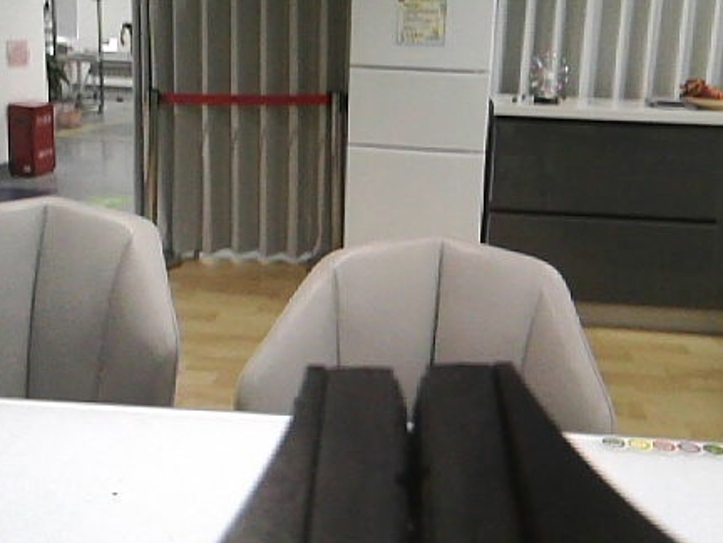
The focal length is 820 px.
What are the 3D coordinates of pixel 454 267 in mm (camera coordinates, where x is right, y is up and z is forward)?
(131, 6, 1159)

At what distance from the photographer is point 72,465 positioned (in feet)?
2.878

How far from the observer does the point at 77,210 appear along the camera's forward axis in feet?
4.346

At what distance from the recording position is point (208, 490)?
0.840m

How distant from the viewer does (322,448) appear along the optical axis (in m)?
0.101

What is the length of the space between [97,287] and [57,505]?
523 mm

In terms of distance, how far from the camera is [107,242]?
1.289 meters

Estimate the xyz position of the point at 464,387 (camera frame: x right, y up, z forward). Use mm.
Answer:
(14, -16, 116)

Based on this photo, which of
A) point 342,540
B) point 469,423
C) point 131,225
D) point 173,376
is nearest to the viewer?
point 342,540

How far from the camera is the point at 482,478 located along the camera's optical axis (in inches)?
3.88

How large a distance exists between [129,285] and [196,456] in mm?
427

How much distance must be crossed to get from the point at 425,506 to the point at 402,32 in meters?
3.349

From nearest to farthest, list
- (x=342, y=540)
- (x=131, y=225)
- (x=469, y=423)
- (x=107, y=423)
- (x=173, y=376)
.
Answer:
1. (x=342, y=540)
2. (x=469, y=423)
3. (x=107, y=423)
4. (x=173, y=376)
5. (x=131, y=225)

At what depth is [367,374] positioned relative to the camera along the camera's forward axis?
11.8cm

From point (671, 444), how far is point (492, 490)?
3.078ft

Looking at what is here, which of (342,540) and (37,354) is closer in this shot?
(342,540)

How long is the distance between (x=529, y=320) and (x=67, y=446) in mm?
577

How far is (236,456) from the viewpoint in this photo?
900 mm

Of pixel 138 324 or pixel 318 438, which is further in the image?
pixel 138 324

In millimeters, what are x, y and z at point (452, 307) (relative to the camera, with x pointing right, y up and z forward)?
(127, -50, 1151)

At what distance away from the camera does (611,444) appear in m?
0.948

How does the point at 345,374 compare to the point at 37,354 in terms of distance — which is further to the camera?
the point at 37,354
